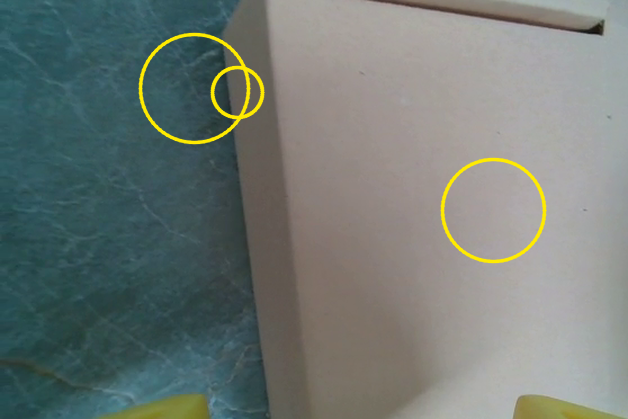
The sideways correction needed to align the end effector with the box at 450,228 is two centimetres to the right.
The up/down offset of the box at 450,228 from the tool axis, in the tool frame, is three centimetres up.
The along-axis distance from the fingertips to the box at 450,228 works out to three centimetres.
